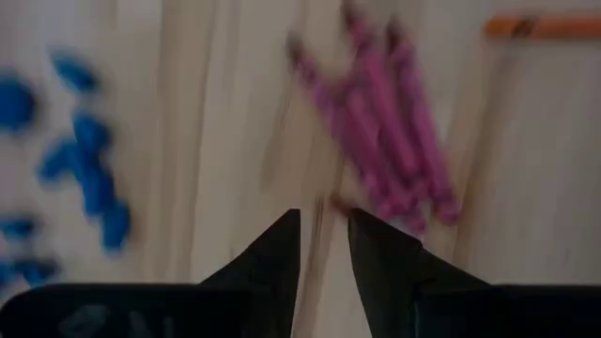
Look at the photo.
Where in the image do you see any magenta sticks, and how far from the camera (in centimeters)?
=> (390, 154), 12.8 centimeters
